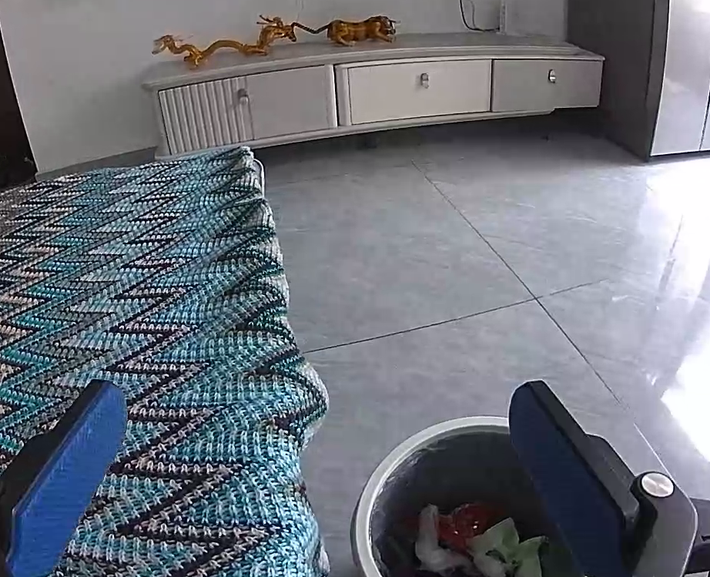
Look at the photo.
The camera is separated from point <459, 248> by 1.233 metres.
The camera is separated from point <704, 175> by 1.598 metres.
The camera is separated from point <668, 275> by 1.093 metres.
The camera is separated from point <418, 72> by 1.554 metres.
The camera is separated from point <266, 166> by 1.698 metres.
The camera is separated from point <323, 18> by 1.589 metres.
